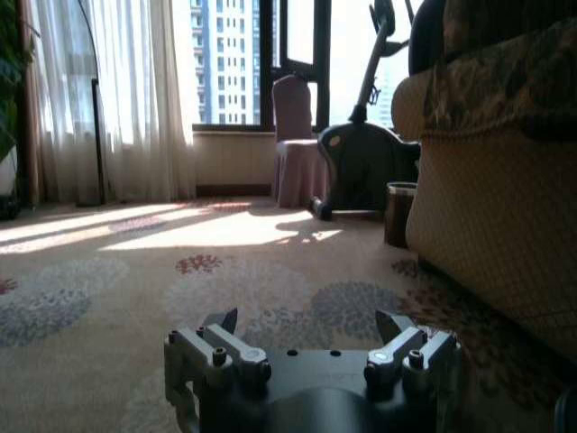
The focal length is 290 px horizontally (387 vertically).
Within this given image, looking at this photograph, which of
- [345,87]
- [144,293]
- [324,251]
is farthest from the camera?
[345,87]

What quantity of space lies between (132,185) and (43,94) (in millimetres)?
859

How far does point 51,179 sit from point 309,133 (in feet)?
7.845

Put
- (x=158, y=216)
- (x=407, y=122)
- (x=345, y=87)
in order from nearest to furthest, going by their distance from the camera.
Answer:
(x=407, y=122), (x=158, y=216), (x=345, y=87)

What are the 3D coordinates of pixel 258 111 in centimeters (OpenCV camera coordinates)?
(-35.9, -85.6, 307.0)

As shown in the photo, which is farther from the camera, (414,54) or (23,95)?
(23,95)

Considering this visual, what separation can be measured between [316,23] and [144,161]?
1998mm

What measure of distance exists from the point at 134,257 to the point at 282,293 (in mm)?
818

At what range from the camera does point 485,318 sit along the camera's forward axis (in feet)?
3.292

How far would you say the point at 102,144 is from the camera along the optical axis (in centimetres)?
258.1

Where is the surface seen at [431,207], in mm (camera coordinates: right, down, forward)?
(605, -44, 1276)

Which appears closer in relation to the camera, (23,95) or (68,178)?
(23,95)

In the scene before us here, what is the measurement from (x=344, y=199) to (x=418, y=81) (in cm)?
115.1

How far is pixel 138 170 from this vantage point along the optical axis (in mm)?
2708

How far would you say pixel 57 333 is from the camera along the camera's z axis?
2.957 feet

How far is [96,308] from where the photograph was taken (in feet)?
3.386

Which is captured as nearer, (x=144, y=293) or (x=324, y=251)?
(x=144, y=293)

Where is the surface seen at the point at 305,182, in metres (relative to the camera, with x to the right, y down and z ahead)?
(0.109, -0.245, 2.540)

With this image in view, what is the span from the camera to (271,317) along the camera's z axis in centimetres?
100.1

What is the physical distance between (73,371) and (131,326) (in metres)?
0.193

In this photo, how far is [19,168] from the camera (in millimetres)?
2374

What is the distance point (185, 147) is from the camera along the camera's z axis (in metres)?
2.770

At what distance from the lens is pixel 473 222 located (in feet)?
3.402
